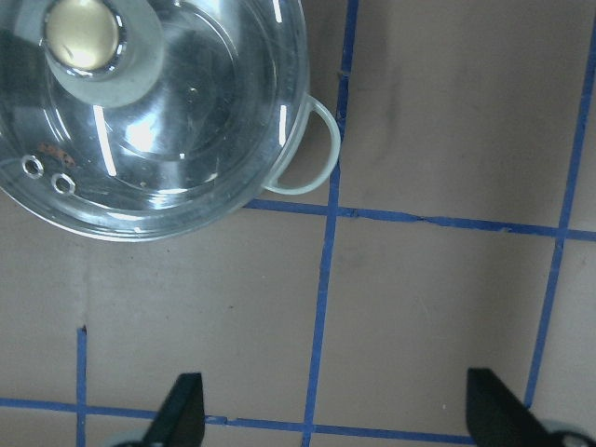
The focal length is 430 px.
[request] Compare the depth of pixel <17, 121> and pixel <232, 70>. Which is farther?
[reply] pixel <232, 70>
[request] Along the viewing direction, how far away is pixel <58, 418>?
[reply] 0.461 m
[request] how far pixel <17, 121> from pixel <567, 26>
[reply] 0.477 m
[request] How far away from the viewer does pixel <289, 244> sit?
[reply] 0.435 m
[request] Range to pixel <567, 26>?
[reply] 0.406 m
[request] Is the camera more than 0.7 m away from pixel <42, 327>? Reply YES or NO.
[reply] NO
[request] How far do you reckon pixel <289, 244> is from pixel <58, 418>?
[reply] 0.313 m
